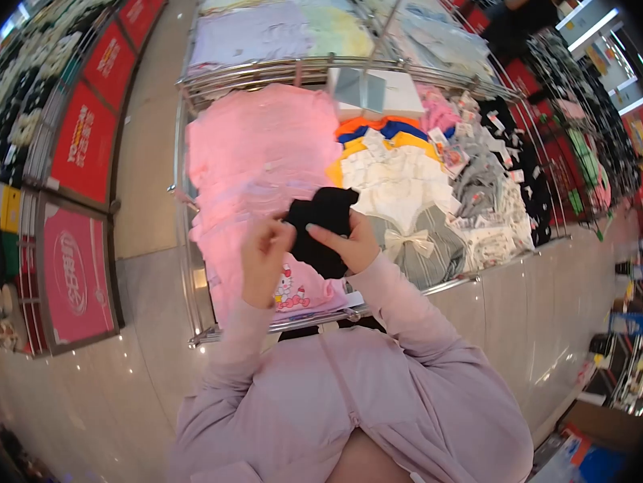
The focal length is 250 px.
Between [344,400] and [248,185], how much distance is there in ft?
1.816

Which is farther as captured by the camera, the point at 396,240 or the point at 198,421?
the point at 396,240

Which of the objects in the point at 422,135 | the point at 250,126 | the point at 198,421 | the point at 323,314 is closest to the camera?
the point at 198,421

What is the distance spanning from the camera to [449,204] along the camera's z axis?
2.261ft

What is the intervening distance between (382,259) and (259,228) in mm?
166

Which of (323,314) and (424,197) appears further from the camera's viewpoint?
(424,197)

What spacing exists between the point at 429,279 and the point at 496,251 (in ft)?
0.928

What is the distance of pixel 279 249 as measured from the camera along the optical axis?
303 millimetres

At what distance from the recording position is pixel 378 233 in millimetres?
664

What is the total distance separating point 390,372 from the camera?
0.280m

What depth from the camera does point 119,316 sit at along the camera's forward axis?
3.766 ft

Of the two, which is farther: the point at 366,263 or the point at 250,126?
the point at 250,126

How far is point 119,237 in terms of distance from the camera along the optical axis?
1.263 meters

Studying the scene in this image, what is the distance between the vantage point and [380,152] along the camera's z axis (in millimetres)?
689

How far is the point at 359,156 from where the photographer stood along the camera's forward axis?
2.199ft

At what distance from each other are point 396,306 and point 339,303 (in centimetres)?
29.0

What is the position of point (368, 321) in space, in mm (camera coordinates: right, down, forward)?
(106, 179, 526)

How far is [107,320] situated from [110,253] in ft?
1.361

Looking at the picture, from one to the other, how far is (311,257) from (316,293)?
0.237 m

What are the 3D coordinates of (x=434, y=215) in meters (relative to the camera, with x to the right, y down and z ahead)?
(0.337, -0.079, 0.680)

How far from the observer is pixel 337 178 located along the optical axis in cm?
63.3

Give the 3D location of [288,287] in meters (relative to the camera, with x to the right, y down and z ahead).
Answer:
(-0.085, 0.118, 0.631)

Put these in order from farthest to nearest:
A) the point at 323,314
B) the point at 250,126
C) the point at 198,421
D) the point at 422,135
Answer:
the point at 422,135 → the point at 250,126 → the point at 323,314 → the point at 198,421
